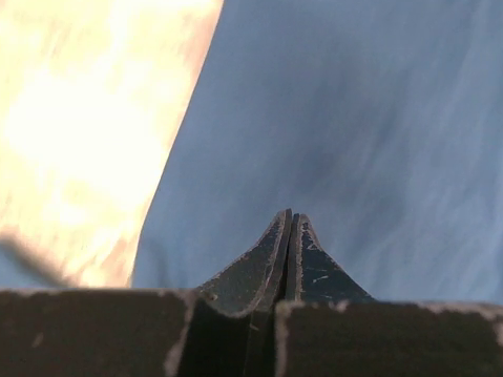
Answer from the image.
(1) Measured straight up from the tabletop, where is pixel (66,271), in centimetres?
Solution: 0.0
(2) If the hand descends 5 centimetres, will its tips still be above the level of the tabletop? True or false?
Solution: True.
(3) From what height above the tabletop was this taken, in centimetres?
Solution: 21.0
